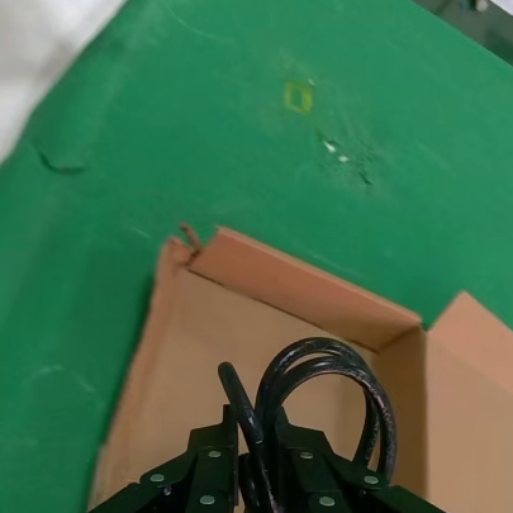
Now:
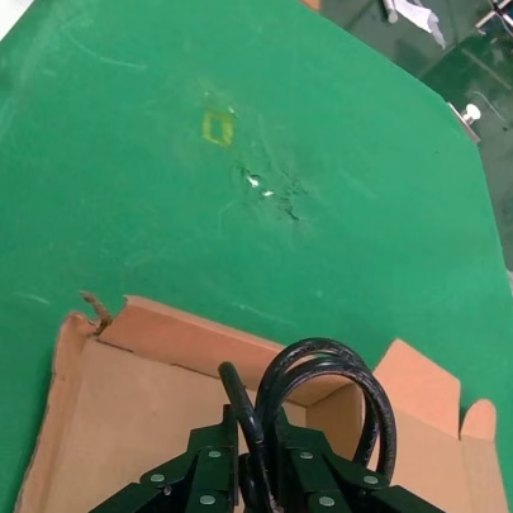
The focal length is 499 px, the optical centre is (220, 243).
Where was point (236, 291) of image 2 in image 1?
[311, 243]
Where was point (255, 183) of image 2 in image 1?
[331, 148]
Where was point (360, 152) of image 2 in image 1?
[436, 126]
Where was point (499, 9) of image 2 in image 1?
out of view
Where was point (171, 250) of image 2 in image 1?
[253, 201]
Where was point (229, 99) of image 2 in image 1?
[310, 71]
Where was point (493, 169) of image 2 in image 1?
out of view
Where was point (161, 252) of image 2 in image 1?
[244, 202]
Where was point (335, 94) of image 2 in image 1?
[413, 70]
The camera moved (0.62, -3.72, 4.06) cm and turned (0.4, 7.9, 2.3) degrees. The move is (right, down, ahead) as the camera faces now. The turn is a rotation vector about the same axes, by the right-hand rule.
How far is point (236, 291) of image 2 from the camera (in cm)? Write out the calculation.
Match in image 1: (311, 243)
Lens distortion: small
With the camera's turn undone = (311, 243) rotated by (-0.4, -7.9, -2.3) degrees = (241, 244)
Disparity in y = 244 - 291 = -47 px
Pixels from centre = 244 - 243 = 1 px
Depth = (focal length * move down - pixels from centre * move ahead) / disparity = (499 * (-3.72) - 1 * 4.06) / (-47) = (-1856.28 - 4.06) / (-47) = -1860.34 / (-47) = 39.6 cm
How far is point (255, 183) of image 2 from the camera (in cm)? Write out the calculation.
Match in image 1: (331, 148)
Lens distortion: small
With the camera's turn undone = (331, 148) rotated by (-0.4, -7.9, -2.3) degrees = (257, 151)
Disparity in y = 151 - 183 = -32 px
Pixels from centre = 151 - 243 = -92 px
Depth = (focal length * move down - pixels from centre * move ahead) / disparity = (499 * (-3.72) - (-92) * 4.06) / (-32) = (-1856.28 - (-373.52)) / (-32) = -1482.76 / (-32) = 46.3 cm
